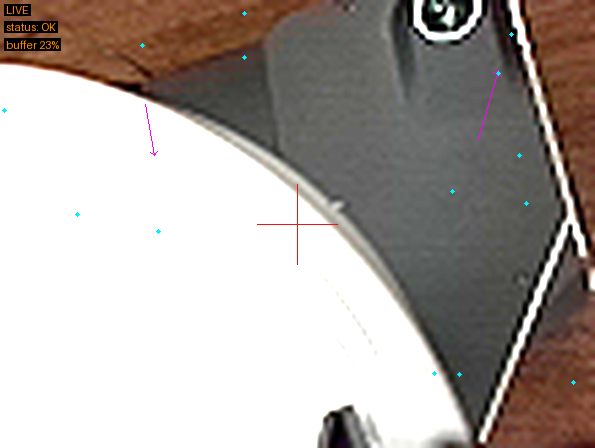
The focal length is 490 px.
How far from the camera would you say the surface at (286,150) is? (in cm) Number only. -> 45.4
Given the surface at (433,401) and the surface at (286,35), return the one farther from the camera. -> surface at (286,35)
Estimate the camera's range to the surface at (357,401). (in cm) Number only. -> 13.6
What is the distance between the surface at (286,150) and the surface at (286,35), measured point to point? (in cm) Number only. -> 11.5
